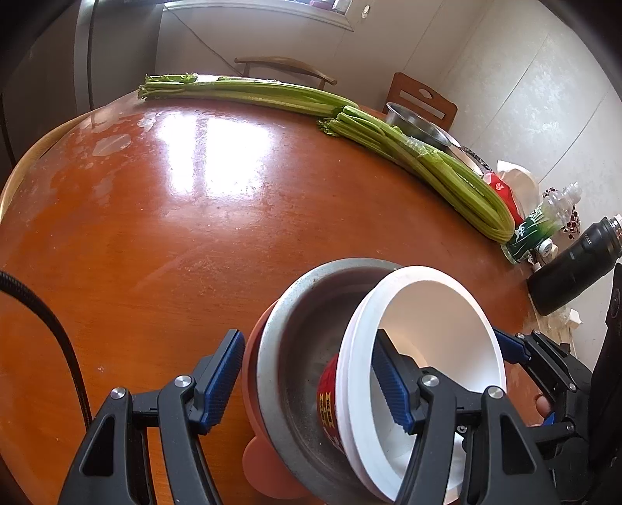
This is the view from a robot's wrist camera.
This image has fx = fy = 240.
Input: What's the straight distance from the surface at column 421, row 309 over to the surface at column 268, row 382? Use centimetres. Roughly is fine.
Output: 9 cm
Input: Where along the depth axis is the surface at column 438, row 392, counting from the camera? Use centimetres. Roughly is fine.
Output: 7 cm
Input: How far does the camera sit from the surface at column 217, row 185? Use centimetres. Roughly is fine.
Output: 21 cm
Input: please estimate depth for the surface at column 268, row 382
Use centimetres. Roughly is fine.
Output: 9 cm
